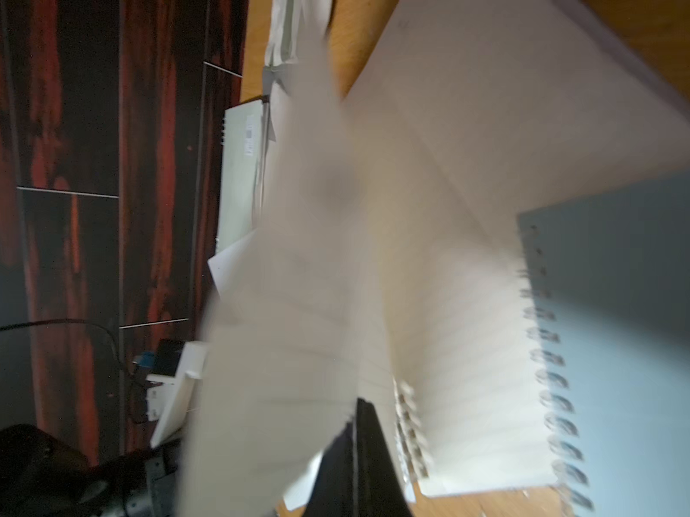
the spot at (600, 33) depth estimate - 11.4 cm
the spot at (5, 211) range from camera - 40.4 cm
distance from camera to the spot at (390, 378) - 19.8 cm
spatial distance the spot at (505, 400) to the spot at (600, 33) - 15.2 cm
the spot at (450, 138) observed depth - 16.5 cm
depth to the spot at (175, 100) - 47.5 cm
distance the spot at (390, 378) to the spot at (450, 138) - 14.7 cm
